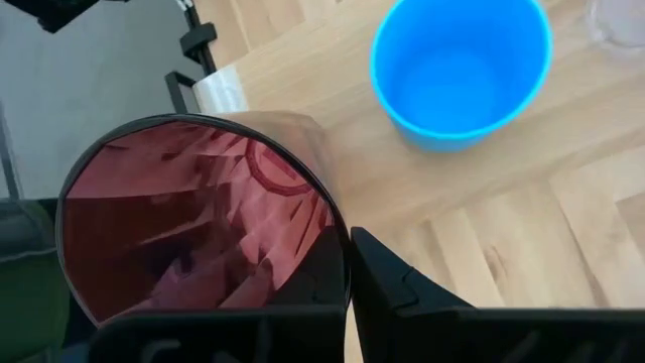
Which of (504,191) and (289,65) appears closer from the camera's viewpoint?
(504,191)

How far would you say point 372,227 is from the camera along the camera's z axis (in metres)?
0.267

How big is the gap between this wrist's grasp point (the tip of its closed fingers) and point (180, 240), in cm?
7.8

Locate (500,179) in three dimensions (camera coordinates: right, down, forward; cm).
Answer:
(13.1, -0.3, 23.9)

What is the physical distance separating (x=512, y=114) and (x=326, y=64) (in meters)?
0.162

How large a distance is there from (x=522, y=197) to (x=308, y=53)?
27.9 cm

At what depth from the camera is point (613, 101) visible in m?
0.220

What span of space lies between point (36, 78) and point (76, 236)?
234.7 cm

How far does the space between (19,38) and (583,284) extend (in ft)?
8.743

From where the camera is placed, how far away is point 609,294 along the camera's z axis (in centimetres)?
33.6

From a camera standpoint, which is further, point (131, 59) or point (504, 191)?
point (131, 59)

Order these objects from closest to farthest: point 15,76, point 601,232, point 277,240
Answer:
point 277,240 < point 601,232 < point 15,76

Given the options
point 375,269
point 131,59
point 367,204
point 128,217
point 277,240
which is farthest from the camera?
point 131,59

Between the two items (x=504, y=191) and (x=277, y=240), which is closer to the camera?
(x=277, y=240)

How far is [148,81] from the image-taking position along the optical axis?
157.7 centimetres

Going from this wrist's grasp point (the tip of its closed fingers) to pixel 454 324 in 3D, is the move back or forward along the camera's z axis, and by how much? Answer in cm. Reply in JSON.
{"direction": "back", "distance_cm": 6.8}

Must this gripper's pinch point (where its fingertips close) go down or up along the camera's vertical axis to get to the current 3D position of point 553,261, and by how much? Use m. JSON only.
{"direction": "down", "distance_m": 0.066}

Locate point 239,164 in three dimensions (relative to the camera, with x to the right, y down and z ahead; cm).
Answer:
(-4.0, -0.9, 15.9)

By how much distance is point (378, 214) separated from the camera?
265 mm

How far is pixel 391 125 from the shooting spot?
0.262 meters

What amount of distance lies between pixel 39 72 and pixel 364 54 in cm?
227.5

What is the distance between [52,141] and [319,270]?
2232mm

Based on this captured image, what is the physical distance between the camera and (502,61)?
0.663 feet

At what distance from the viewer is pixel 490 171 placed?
0.792 feet

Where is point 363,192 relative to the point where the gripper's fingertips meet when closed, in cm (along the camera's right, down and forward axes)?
(2.4, -1.2, 16.0)

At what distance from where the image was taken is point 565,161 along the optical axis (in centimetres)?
22.8

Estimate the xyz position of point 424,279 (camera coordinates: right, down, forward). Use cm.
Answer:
(2.2, 2.1, 7.1)
